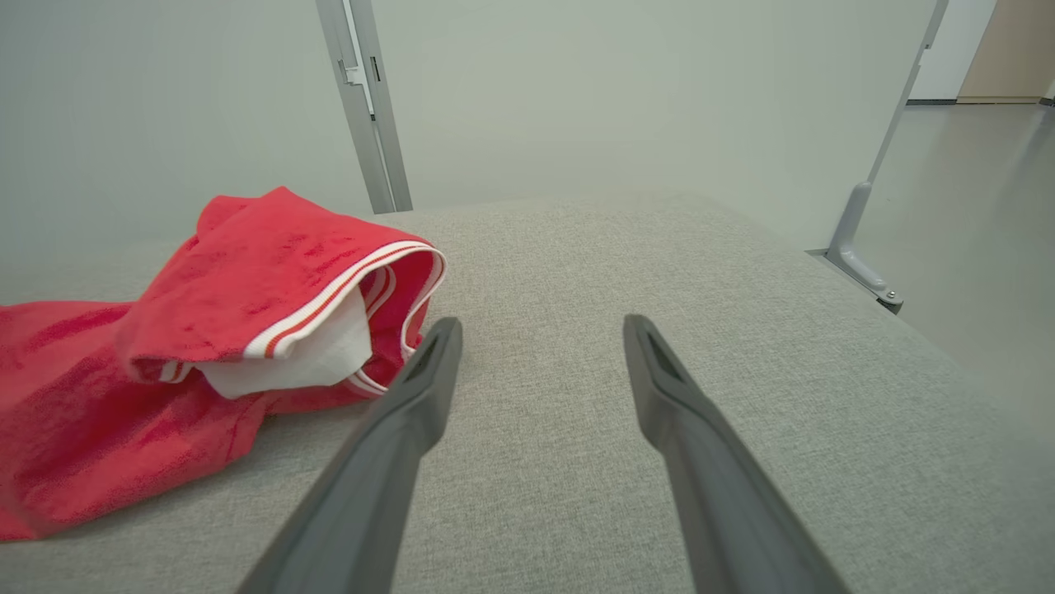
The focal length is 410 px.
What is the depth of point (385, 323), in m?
0.22
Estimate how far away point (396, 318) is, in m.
0.22
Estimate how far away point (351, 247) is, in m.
0.19
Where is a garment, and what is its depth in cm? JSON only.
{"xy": [276, 312], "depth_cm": 16.6}
